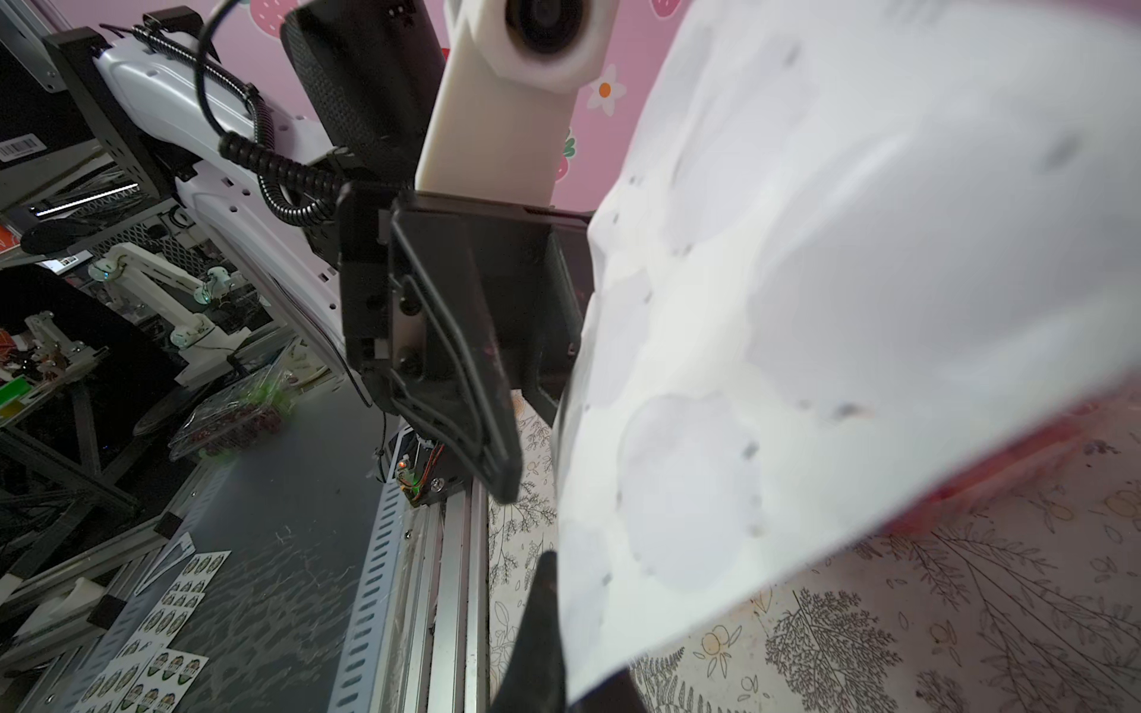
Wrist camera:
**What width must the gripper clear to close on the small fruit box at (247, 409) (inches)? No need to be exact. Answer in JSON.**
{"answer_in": 4}

